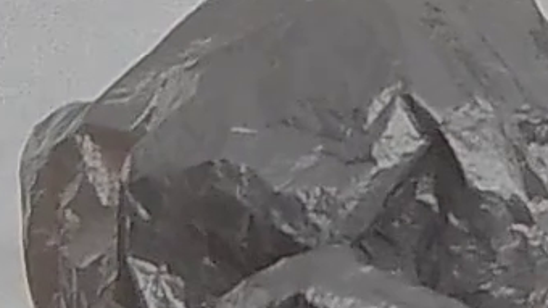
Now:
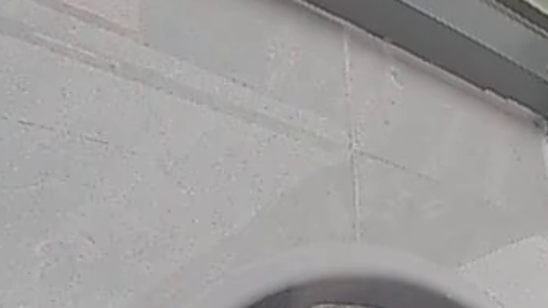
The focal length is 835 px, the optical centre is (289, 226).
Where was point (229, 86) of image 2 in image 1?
out of view
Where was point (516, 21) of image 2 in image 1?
out of view
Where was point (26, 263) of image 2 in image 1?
[127, 59]
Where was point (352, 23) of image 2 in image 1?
out of view
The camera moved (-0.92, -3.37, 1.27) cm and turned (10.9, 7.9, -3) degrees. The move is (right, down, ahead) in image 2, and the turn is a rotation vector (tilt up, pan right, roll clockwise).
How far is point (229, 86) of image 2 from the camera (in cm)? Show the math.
Same point in image 1: out of view, so can't triangulate
Depth ≈ 58.5 cm
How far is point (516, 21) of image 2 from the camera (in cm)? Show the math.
Same point in image 1: out of view, so can't triangulate
Depth ≈ 75.9 cm
